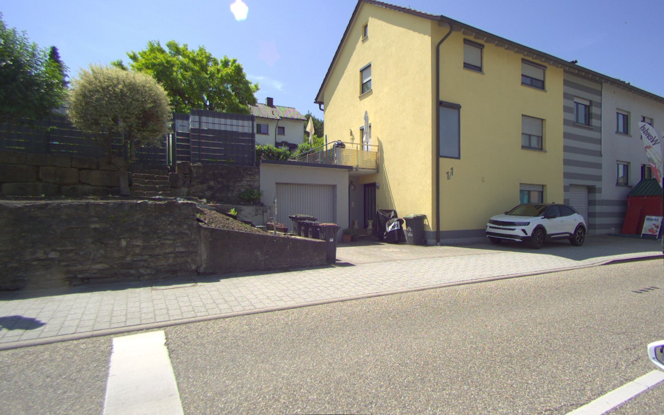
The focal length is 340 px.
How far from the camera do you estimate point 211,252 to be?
6653mm

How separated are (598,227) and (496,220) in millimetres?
10221

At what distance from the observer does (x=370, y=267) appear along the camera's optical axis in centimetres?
753

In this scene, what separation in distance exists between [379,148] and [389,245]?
5027mm

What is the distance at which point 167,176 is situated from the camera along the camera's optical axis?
1054cm

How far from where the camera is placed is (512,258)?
9282mm

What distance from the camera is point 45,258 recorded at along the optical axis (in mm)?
5355

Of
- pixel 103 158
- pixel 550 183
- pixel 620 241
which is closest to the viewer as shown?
pixel 103 158

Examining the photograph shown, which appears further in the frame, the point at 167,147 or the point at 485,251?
the point at 167,147

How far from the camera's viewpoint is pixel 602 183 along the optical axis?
18.3m

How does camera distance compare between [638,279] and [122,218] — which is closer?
[122,218]

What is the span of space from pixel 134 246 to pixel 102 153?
580cm

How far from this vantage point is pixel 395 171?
1389cm

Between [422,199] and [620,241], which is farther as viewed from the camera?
[620,241]

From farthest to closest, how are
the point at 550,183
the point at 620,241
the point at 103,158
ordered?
the point at 550,183 > the point at 620,241 > the point at 103,158

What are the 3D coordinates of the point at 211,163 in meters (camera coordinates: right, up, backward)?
(-4.02, 1.45, -11.13)

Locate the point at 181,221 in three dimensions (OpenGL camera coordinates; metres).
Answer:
(-2.87, -0.21, -6.40)

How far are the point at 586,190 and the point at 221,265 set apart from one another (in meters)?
19.0

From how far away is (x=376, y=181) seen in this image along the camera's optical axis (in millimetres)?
14975

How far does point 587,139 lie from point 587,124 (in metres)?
0.75

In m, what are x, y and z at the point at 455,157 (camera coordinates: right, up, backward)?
(4.59, 1.93, -12.88)

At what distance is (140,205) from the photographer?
6066 millimetres

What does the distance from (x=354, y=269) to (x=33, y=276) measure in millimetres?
5544
